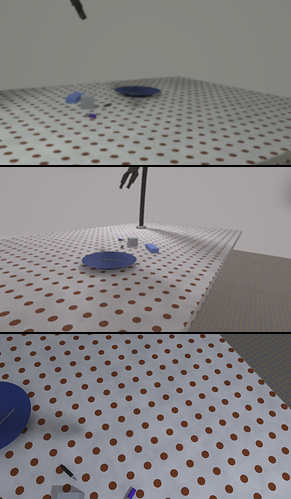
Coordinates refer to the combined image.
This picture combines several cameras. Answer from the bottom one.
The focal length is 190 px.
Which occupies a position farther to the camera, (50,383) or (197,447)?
(50,383)

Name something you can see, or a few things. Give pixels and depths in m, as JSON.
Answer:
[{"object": "plug", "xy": [131, 494], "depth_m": 0.403}]

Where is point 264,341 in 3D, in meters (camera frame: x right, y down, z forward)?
(1.130, -0.707, 1.836)

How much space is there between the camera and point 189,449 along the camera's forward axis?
46.0cm

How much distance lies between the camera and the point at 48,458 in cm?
44.0

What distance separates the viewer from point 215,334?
2.015 ft

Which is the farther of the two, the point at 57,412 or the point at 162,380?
the point at 162,380

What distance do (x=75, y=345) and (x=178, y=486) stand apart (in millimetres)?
484

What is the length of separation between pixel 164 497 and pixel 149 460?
0.286 ft

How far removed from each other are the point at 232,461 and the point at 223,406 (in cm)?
14.4

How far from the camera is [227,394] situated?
525mm

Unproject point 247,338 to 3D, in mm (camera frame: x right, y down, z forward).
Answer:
(971, -736, 1844)

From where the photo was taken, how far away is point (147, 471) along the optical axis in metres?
0.436

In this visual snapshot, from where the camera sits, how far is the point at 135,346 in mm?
583

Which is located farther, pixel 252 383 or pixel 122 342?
pixel 122 342

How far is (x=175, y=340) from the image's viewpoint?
599 millimetres

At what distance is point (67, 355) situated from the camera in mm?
562

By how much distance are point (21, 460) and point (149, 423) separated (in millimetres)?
304
